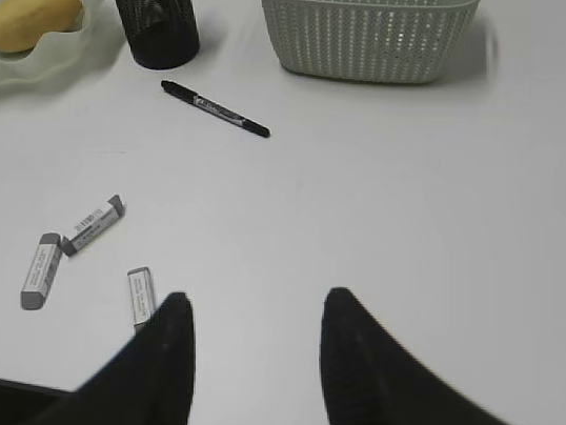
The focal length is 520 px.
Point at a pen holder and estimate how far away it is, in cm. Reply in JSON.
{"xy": [158, 17], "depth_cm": 51.4}
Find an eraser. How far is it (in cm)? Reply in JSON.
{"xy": [47, 254], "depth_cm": 40.8}
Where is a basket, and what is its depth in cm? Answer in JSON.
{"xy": [389, 37], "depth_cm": 46.2}
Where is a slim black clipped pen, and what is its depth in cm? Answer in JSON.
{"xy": [172, 87], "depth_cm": 52.6}
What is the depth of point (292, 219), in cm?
42.2
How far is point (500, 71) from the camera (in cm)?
51.2
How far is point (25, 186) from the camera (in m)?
0.468
